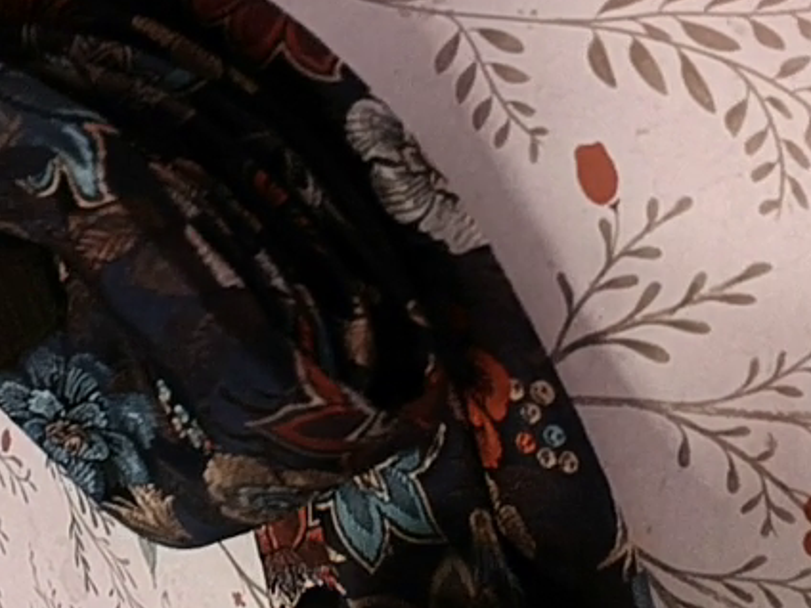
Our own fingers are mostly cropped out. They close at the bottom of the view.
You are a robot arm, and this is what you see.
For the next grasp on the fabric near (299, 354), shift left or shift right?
I'd say left.
